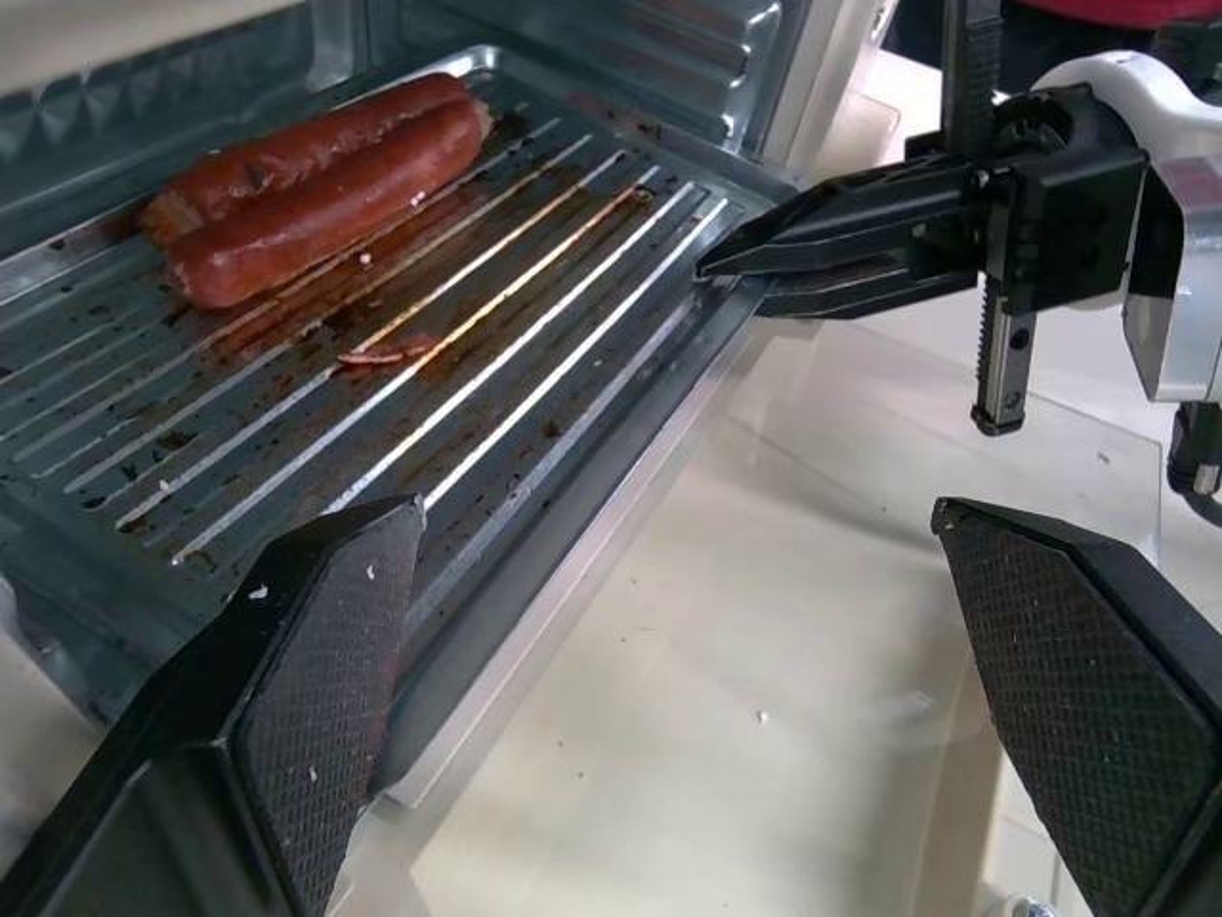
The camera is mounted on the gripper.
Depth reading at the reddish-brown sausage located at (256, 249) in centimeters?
19.2
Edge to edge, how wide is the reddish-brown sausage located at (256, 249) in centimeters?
2.2
